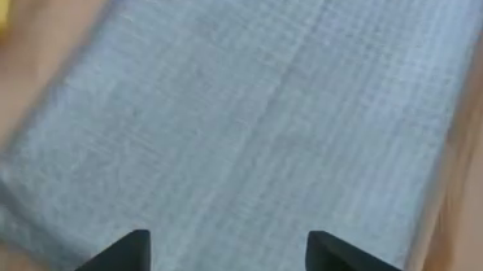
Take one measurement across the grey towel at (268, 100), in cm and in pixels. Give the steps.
True span ≈ 20.3 cm
Edge pixels: (99, 26), (432, 172)
Apparent span = √((432 − 99)² + (172 − 26)²) = 364 px
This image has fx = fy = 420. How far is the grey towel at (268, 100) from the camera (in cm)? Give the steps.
Distance = focal length × true span ÷ apparent span = 420 × 20.3 ÷ 364 = 23.4 cm
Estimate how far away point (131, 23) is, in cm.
22.5
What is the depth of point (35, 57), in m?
0.211
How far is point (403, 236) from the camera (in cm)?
22.9
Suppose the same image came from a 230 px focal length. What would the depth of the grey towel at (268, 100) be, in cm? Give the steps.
Distance = focal length × true span ÷ apparent span = 230 × 20.3 ÷ 364 = 12.8 cm
